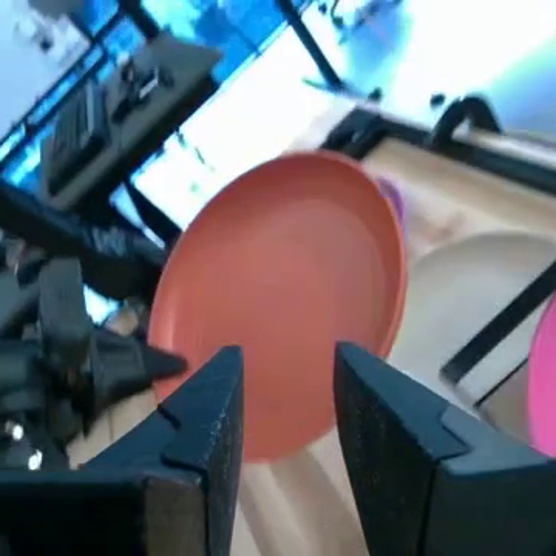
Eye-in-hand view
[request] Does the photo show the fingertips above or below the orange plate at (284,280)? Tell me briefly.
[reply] The fingertips appear below the orange plate at (284,280) in the photo.
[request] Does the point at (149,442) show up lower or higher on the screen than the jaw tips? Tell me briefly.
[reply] In the photo, the point at (149,442) appears lower than the jaw tips.
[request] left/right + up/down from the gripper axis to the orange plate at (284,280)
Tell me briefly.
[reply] Go 1.9 cm to the right and 6.5 cm down.
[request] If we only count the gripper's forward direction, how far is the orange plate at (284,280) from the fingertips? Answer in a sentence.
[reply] Measured along the approach axis, the fingertips are short of the orange plate at (284,280) by 22.5 cm.
